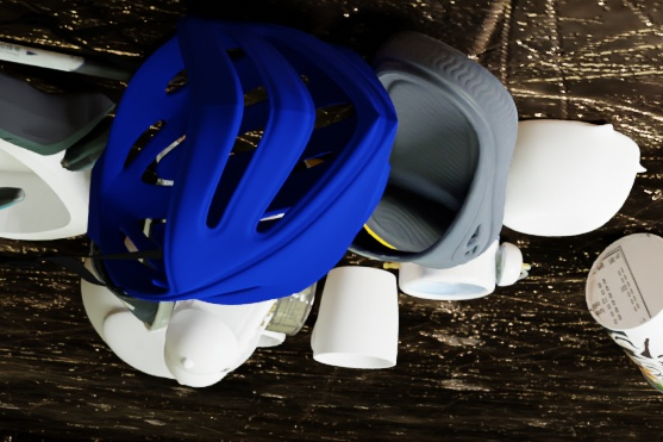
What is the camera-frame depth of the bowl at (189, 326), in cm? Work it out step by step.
Edges: (81, 299), (267, 321)
Actual size across the view ≈ 17.4 cm
Size in the image = √((267 − 81)² + (321 − 299)²) = 187 px
Focal length ≈ 1090 px
Depth = focal length × actual size ÷ size in the image = 1090 × 17.4 ÷ 187 = 101.4 cm
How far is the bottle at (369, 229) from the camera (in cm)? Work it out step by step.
Edges: (321, 158), (394, 251)
Actual size across the view ≈ 8.7 cm
Size in the image = √((394 − 321)² + (251 − 158)²) = 118 px
Depth = focal length × actual size ÷ size in the image = 1090 × 8.7 ÷ 118 = 80.4 cm
